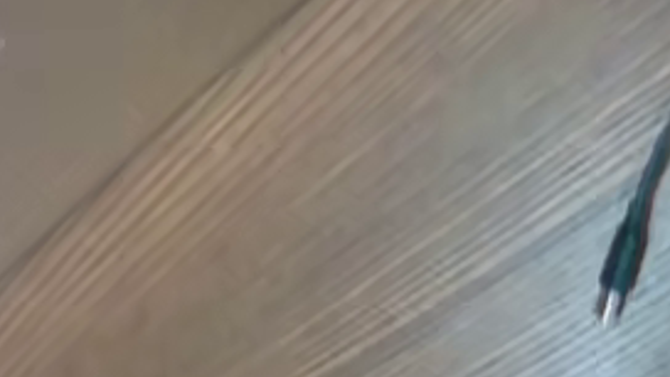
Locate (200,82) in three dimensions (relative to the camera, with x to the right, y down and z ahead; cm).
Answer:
(-6.9, -5.4, 43.9)

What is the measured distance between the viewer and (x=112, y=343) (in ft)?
1.49

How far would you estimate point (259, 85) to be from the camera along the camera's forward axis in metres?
0.43

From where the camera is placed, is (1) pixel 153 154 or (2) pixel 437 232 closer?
(2) pixel 437 232

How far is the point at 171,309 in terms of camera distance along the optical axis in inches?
17.16

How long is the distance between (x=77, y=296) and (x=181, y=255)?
78 millimetres

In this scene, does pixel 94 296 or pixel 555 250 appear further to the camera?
pixel 94 296

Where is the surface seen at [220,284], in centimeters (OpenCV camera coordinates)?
(-5.8, 5.0, 42.1)

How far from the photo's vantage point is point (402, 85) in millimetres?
383

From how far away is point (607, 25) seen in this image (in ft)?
1.11

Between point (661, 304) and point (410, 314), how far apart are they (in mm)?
113

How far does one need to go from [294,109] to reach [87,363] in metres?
0.19

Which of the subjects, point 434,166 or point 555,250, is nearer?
point 555,250

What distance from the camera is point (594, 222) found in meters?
0.33

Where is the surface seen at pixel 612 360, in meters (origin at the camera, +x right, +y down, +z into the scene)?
(0.114, 0.071, 0.314)

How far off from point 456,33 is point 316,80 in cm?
7.6

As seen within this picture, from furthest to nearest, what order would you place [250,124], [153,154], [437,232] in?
1. [153,154]
2. [250,124]
3. [437,232]

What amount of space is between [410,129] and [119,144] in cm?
16.8

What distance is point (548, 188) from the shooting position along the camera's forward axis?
340 millimetres

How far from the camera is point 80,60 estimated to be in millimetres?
388

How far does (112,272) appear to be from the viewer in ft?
1.51

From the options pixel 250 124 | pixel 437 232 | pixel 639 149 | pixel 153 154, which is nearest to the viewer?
pixel 639 149

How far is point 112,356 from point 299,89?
181 mm
